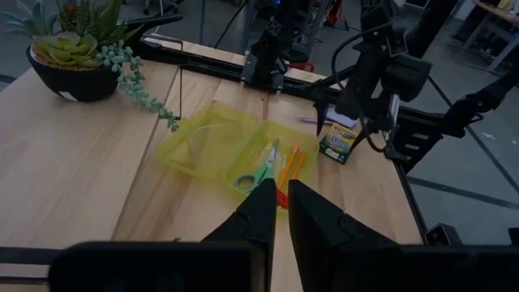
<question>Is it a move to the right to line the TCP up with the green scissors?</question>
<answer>No</answer>
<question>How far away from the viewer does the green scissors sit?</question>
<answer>20.0 inches</answer>
